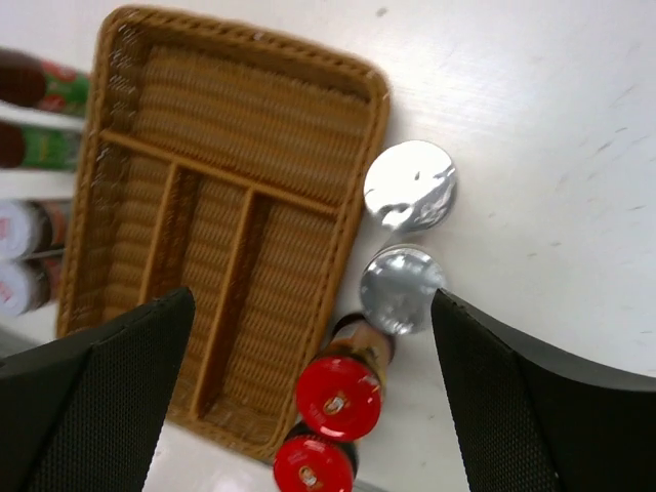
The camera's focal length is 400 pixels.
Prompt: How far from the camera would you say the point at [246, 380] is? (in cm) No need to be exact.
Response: About 46 centimeters

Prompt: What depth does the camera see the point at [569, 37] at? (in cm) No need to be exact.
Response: About 34 centimeters

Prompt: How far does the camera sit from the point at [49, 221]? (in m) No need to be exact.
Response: About 0.42 meters

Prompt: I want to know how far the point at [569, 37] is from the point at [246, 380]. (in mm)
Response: About 463 millimeters

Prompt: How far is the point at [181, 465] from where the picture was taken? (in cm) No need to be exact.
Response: About 51 centimeters

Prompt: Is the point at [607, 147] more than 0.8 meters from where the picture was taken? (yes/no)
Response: No

